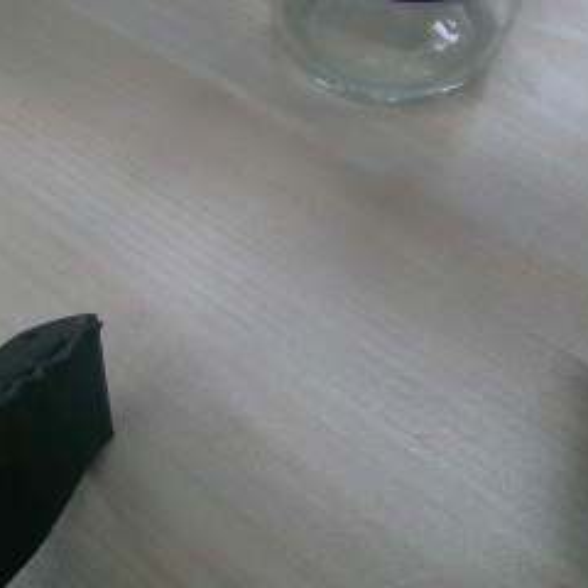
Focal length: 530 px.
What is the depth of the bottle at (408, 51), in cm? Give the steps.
Actual size ≈ 5.7 cm
Edges: (287, 51), (498, 51)
Size in the image = 498 - 287 = 211 px
Distance = focal length × actual size / size in the image = 530 × 5.7 / 211 = 14.3 cm
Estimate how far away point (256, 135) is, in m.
0.13
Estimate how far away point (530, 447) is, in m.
0.10
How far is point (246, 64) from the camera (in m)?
0.14
